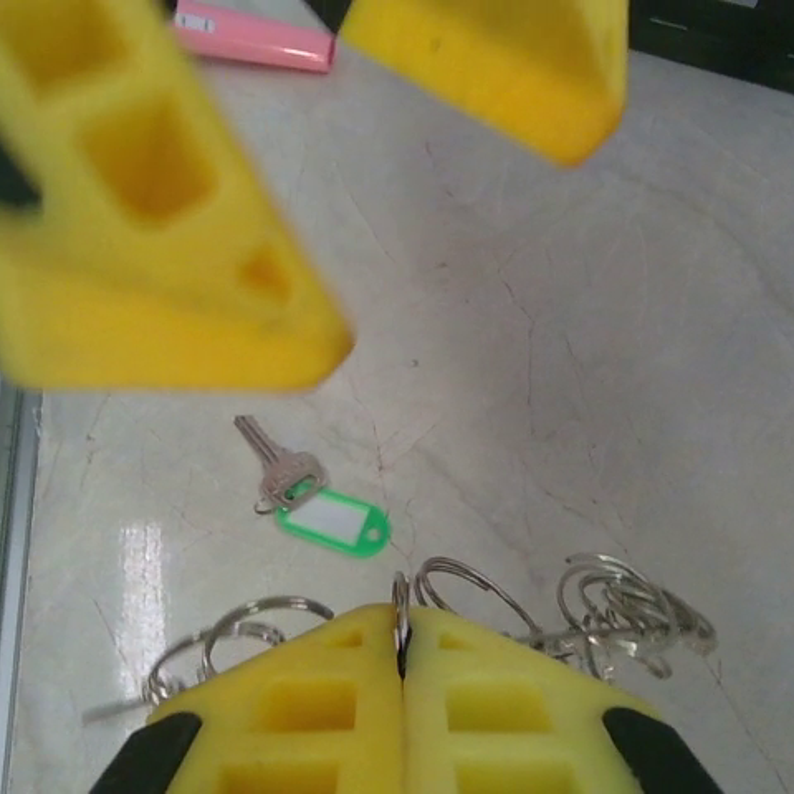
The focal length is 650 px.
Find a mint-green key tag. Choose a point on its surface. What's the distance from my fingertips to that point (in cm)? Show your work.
Where the fingertips would meet: at (399, 644), depth ≈ 9.3 cm
Mint-green key tag: at (339, 521), depth ≈ 26.5 cm
Forward = object depth − fingertip depth = 26.5 − 9.3 = 17.2 cm
Right of the fingertips ≈ -2.2 cm
Down from the fingertips ≈ 1.5 cm
Straight-line distance = √(forward² + right² + down²) = √(17.2² + (-2.2)² + 1.5²) = 17.4 cm
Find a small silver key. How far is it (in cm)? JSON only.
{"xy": [295, 475], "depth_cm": 27.5}
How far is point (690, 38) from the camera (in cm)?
37.8
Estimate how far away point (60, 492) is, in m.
0.279
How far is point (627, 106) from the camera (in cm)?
38.3
